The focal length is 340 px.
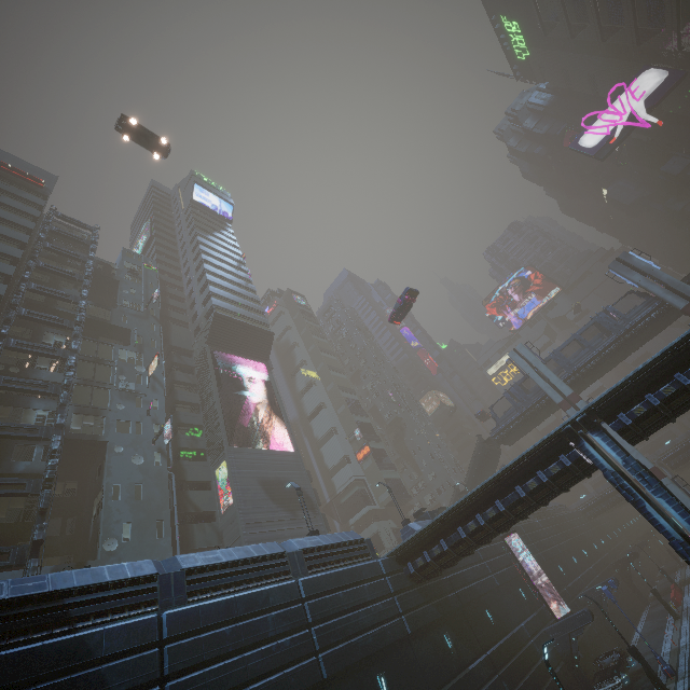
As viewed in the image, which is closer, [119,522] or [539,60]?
[119,522]

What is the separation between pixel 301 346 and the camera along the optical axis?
260 ft

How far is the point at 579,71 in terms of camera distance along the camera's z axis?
63.4 m

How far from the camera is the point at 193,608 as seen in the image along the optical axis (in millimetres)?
12469

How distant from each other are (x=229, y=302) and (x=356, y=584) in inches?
1552

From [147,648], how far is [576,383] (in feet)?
140

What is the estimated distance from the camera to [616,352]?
36.8m

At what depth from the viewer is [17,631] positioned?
389 inches

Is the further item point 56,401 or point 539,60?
point 539,60

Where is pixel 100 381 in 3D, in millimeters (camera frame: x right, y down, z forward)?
(-22163, 3278, 31312)

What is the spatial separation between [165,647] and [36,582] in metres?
4.61

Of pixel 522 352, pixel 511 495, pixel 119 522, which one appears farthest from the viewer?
pixel 522 352

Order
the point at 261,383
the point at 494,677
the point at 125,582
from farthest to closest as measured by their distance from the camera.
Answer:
the point at 261,383 → the point at 494,677 → the point at 125,582

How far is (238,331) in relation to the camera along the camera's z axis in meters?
45.8

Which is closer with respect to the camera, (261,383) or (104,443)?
(104,443)

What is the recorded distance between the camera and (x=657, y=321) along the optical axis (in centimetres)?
3541

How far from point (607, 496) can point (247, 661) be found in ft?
200

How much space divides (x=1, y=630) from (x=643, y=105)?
8037 centimetres

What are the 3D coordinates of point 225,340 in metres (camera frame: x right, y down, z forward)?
(-15.40, -0.63, 44.59)

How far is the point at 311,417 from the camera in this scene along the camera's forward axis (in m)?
68.3

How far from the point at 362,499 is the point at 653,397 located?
155 feet

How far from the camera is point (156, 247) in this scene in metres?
58.5

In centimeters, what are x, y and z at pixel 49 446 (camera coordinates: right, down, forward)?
(-2021, 696, 2356)
